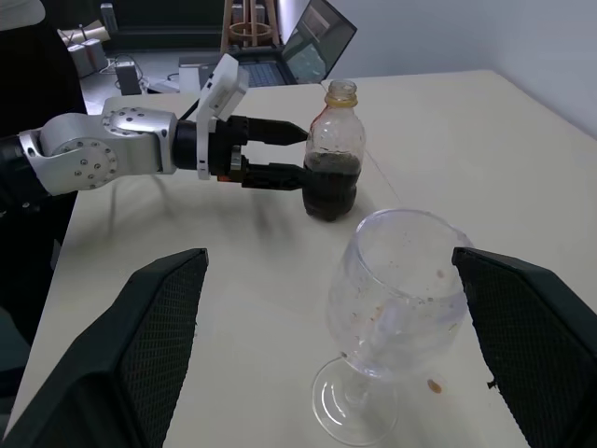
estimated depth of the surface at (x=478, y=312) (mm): 93
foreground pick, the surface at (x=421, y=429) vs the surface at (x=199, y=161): surface at (x=421, y=429)
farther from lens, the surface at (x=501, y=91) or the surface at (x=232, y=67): surface at (x=501, y=91)
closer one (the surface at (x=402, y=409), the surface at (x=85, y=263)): surface at (x=402, y=409)
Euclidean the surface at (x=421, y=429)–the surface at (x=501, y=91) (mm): 722
